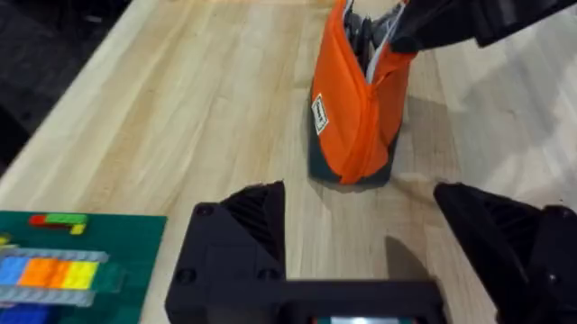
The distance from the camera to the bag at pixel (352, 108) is 0.272 m.
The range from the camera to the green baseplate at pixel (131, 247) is 0.281 m.
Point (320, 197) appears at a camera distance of 0.313 m.
